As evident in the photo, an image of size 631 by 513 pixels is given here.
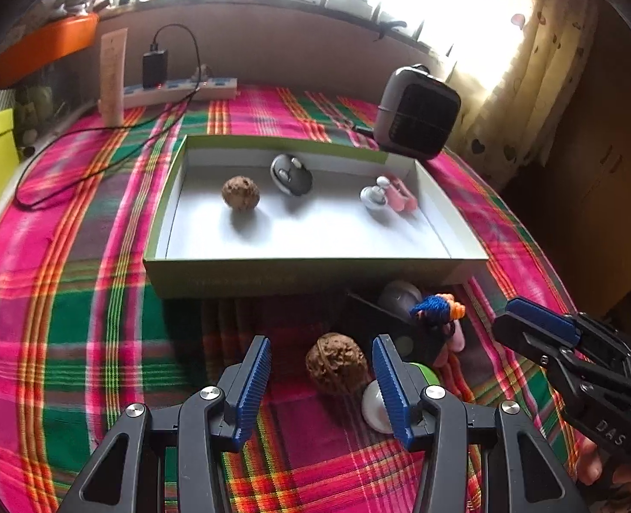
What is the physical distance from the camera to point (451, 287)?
0.203 m

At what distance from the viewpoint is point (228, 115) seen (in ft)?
1.029

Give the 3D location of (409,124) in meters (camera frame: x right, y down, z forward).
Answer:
(0.128, -0.186, 0.320)

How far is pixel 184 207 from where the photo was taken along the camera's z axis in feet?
0.604

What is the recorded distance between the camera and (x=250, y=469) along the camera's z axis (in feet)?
0.297

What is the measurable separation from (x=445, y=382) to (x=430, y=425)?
3.99 inches

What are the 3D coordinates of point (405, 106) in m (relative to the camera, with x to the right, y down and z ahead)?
(0.119, -0.204, 0.301)

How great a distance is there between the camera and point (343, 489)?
9.1 cm

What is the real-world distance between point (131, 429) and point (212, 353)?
2.94 inches

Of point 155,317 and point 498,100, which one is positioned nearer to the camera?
point 155,317

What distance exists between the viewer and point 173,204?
0.563 feet

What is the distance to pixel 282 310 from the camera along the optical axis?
6.00 inches

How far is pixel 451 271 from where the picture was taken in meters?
0.181

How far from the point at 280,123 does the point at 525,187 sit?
100.8 cm

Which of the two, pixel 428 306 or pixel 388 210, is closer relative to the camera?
pixel 428 306

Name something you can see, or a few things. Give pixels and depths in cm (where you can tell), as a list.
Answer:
- box (279, 274): 13.9 cm
- loose walnut (337, 363): 11.2 cm
- plaid cloth (86, 326)
- blue-and-orange yarn toy (435, 307): 13.4 cm

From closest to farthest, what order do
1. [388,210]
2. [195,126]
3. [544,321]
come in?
1. [544,321]
2. [388,210]
3. [195,126]

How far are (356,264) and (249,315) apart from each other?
2.64 inches
